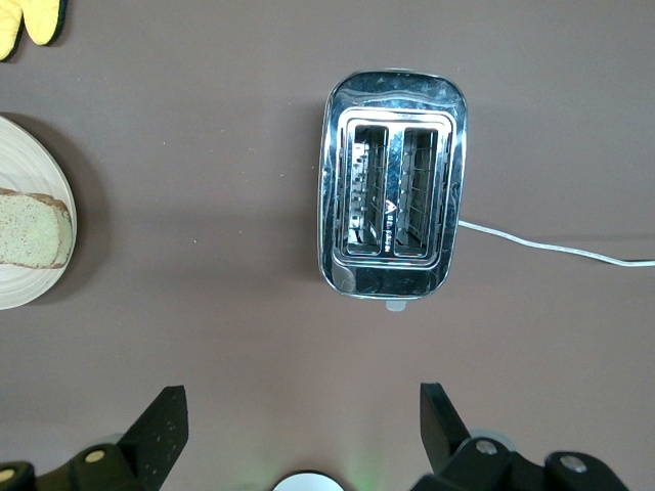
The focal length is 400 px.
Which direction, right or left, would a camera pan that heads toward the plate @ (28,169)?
left
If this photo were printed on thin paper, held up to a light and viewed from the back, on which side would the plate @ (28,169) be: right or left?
right
